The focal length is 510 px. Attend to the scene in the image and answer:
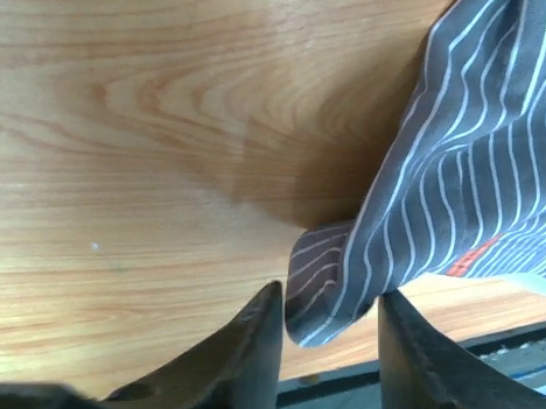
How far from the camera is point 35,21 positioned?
3.91 inches

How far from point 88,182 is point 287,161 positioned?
5.1 centimetres

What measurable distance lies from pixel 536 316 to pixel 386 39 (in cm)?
26.7

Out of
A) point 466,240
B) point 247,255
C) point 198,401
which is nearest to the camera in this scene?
point 198,401

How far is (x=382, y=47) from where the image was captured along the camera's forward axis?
4.89 inches

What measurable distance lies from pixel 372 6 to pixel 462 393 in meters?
0.086

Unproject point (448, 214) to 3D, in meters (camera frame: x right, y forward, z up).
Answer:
(0.052, 0.143, -0.003)

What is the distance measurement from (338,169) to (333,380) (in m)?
0.182

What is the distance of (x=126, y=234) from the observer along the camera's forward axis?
0.146m

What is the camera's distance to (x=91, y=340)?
0.179 m

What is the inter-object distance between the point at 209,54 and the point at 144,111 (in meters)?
0.020

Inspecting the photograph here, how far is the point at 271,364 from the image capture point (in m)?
0.129

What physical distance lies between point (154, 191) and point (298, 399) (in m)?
0.197

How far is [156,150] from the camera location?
0.128 m

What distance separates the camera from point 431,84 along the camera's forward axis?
0.126m

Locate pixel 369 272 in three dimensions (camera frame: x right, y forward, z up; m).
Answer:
(0.027, 0.139, -0.019)

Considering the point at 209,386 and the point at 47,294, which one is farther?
the point at 47,294

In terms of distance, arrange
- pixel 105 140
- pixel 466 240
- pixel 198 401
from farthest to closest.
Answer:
pixel 466 240 > pixel 105 140 > pixel 198 401

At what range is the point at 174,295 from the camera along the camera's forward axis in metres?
0.174

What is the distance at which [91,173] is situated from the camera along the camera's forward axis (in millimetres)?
127

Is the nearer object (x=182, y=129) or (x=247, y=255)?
(x=182, y=129)

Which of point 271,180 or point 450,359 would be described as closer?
point 450,359

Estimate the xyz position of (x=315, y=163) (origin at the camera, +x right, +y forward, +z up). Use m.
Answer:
(0.013, 0.147, 0.012)
